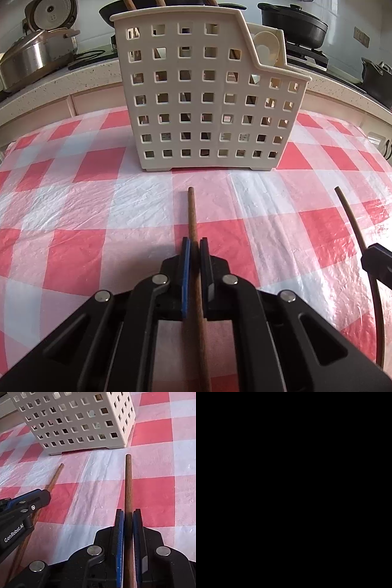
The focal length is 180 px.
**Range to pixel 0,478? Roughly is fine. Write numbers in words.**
thirty-three centimetres

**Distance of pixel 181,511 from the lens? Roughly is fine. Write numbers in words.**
fifteen centimetres

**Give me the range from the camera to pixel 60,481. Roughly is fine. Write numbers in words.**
twenty-four centimetres

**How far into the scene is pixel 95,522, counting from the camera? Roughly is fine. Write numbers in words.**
eighteen centimetres

